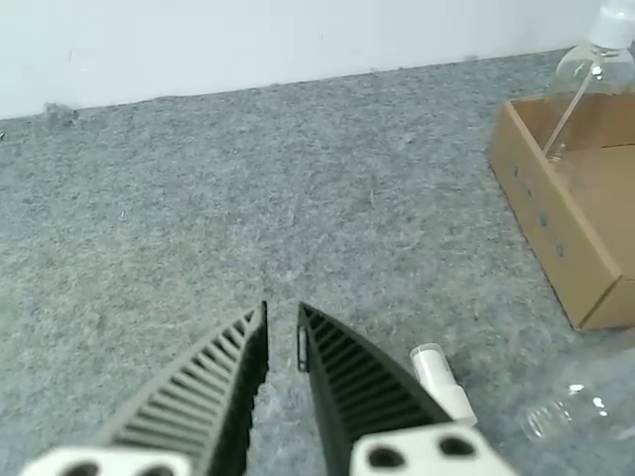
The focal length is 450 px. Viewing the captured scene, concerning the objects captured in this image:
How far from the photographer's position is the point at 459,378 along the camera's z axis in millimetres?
215

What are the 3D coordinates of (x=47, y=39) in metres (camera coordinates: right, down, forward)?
(-0.215, -0.163, 0.357)

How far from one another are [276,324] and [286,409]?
0.044 meters

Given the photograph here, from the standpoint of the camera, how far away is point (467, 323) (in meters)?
0.231

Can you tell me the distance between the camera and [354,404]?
0.092 meters

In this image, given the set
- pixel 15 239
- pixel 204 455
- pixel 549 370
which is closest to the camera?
pixel 204 455

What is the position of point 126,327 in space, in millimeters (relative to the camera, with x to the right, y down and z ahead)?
(-103, 46, 244)

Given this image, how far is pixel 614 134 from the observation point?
0.291 meters

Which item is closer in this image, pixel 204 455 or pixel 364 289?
pixel 204 455

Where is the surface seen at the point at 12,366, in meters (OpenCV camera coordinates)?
(-0.161, 0.065, 0.236)

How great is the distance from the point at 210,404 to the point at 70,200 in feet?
0.873

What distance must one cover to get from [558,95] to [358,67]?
17.2cm

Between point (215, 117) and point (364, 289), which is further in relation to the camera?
point (215, 117)

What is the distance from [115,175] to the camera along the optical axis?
31.5 cm

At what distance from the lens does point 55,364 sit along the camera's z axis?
235 millimetres

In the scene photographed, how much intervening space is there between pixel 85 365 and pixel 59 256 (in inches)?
3.17

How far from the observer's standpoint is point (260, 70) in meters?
0.384

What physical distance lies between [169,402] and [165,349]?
15.4 cm

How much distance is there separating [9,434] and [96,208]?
14.2 centimetres

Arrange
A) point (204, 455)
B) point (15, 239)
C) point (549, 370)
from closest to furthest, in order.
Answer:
point (204, 455), point (549, 370), point (15, 239)

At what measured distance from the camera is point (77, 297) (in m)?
0.258

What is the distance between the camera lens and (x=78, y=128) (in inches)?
13.71
